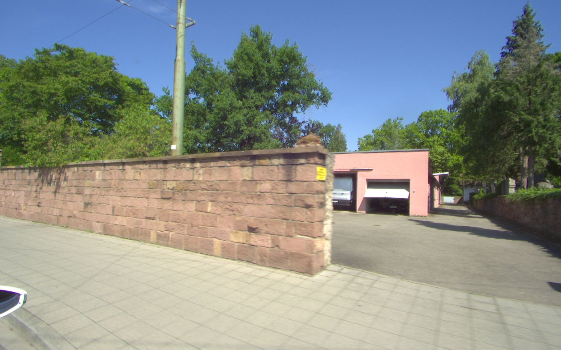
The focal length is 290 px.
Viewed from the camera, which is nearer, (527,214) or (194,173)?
(194,173)

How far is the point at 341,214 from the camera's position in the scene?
1903 cm

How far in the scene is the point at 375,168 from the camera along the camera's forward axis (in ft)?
63.1

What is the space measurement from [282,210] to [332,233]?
5305 mm

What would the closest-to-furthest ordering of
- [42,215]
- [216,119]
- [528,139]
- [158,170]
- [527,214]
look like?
[158,170], [42,215], [527,214], [528,139], [216,119]

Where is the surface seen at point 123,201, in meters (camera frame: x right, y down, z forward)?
(-4.01, 0.52, 7.29)

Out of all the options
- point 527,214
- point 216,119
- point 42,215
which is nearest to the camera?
point 42,215

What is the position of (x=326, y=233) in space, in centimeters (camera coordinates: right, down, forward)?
(155, 172, 965)

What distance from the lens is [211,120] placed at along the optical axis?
84.9ft

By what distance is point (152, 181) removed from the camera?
6.67 meters

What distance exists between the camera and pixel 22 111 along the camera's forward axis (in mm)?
22792

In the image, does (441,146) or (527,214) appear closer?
(527,214)

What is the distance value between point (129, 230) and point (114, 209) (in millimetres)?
839

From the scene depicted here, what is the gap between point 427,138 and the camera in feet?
257

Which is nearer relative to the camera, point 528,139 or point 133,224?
point 133,224

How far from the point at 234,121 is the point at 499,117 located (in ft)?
58.0

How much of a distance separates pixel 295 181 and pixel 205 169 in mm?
2089

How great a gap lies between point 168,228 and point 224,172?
1997 mm

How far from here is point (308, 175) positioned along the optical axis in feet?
16.3

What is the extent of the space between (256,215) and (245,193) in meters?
0.44

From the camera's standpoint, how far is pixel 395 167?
61.0ft

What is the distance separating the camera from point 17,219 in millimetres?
10288

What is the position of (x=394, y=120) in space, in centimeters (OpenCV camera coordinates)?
(3116, -1579, 7904)
